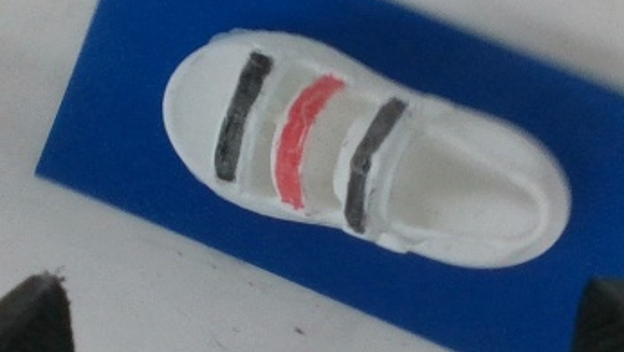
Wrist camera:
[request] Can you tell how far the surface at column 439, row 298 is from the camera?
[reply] 0.267 m
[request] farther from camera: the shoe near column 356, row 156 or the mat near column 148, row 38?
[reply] the mat
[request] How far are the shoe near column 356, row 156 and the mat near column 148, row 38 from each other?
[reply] 0.085 m
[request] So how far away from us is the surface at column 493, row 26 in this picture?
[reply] 0.258 m
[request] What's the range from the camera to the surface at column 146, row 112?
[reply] 0.264 m
